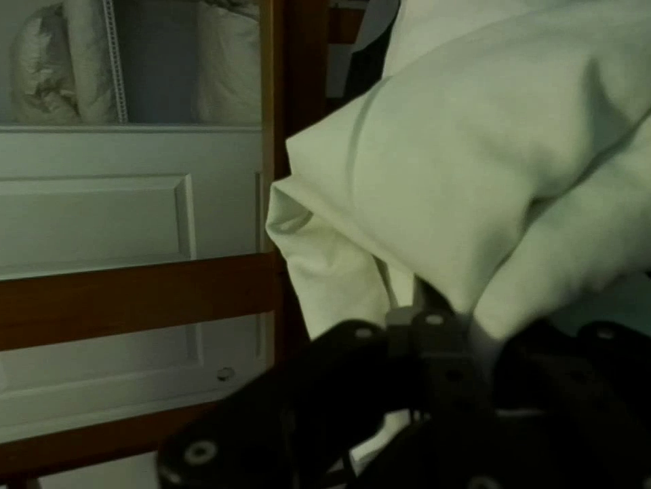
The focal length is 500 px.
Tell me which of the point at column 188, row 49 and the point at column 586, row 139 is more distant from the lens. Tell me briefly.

It's the point at column 188, row 49.

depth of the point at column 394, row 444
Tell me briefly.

It's 8.8 centimetres away.

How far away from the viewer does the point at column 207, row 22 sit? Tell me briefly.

I'd estimate 177.5 centimetres.

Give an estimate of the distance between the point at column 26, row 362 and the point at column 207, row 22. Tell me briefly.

Estimated: 122.2 centimetres.

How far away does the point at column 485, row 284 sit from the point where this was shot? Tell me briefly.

Maybe 13.4 centimetres.

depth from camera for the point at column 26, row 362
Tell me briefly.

It's roughly 126.7 centimetres from the lens.

